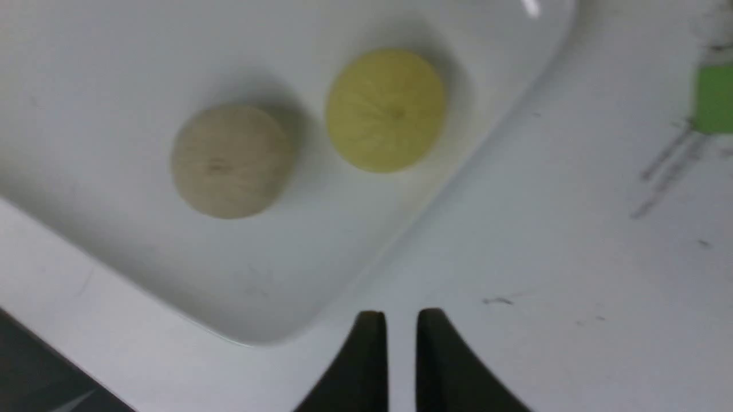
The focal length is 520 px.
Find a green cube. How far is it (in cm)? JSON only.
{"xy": [713, 97], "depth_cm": 25.7}
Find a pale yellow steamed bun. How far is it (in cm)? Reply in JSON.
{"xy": [385, 110], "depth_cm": 22.0}
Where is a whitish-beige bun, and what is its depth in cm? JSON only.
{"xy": [232, 162], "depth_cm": 22.2}
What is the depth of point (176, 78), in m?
0.25
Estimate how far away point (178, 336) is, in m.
0.28
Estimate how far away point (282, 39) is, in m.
0.25
